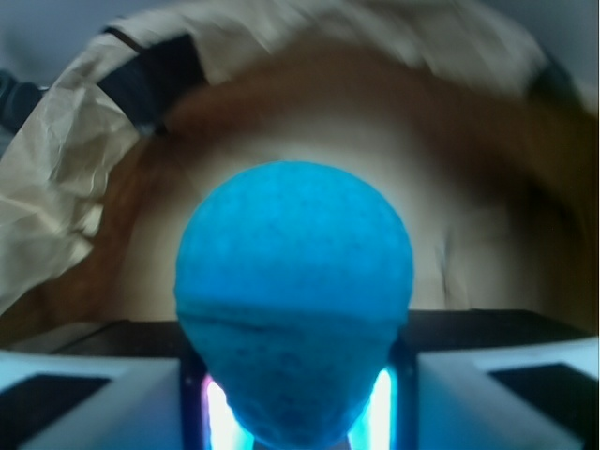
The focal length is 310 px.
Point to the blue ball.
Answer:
[292,300]

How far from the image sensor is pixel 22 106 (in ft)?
0.61
